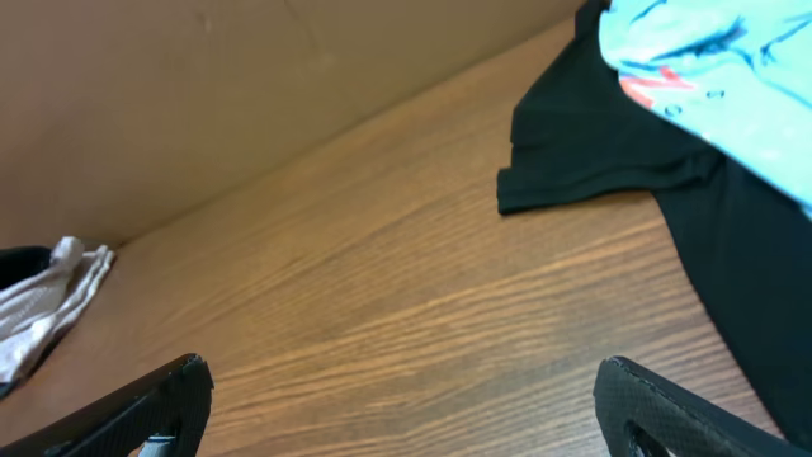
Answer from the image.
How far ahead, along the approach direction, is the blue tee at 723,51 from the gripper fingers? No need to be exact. 28cm
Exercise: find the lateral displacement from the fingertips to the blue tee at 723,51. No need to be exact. right 25cm
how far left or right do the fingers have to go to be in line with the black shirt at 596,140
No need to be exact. right 16cm
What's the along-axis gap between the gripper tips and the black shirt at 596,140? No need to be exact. 26cm
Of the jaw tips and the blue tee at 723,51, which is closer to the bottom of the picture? the jaw tips
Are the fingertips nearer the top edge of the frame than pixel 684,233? no
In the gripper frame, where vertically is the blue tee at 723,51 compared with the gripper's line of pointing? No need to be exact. up 6cm
